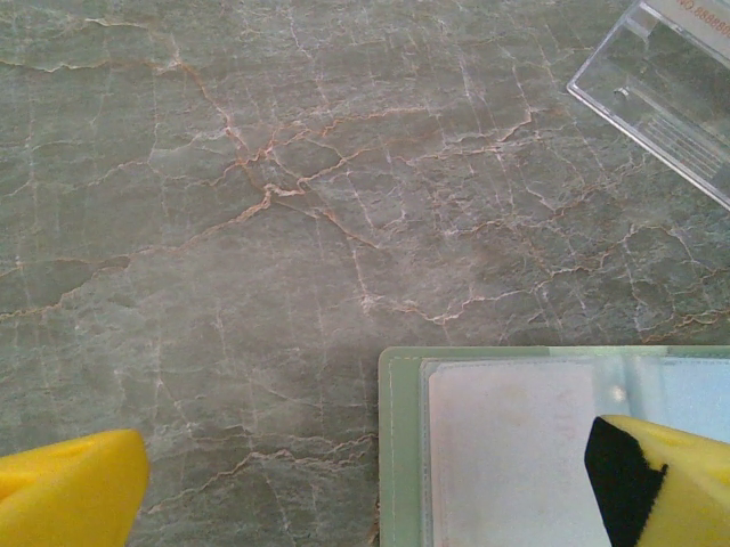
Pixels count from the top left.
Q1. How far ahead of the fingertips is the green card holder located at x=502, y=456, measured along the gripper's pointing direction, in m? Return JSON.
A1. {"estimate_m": 0.032}

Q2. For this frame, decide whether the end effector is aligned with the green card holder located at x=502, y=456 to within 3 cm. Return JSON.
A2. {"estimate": false}

